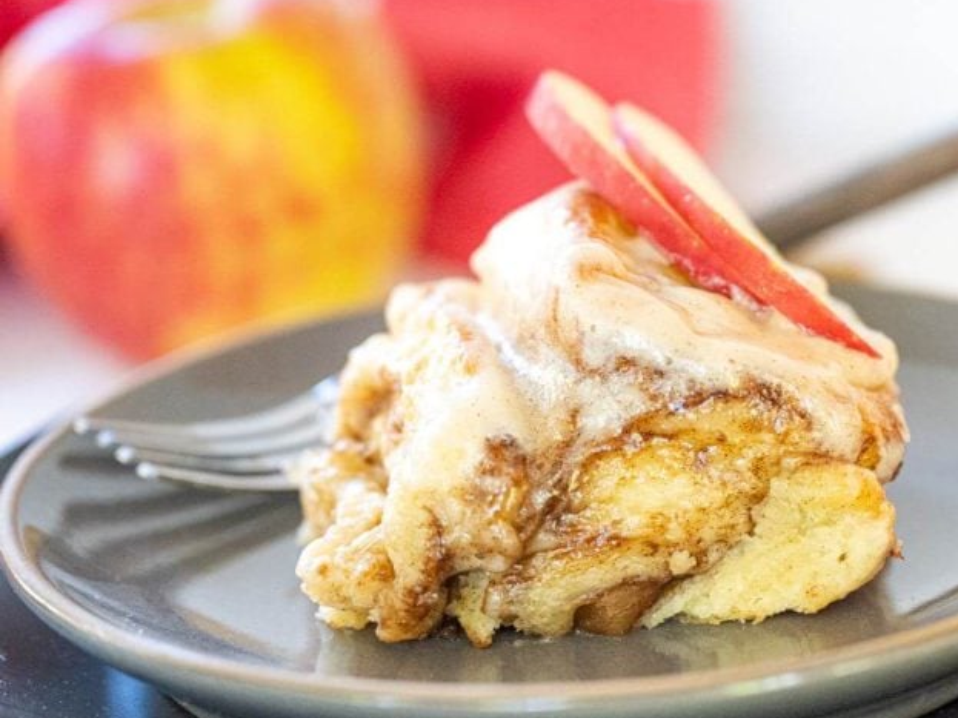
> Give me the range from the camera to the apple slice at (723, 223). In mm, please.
407
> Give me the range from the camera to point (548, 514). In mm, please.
386
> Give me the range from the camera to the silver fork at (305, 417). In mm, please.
477
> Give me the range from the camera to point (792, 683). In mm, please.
344
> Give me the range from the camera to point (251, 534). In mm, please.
431
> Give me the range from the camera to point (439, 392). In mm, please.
394
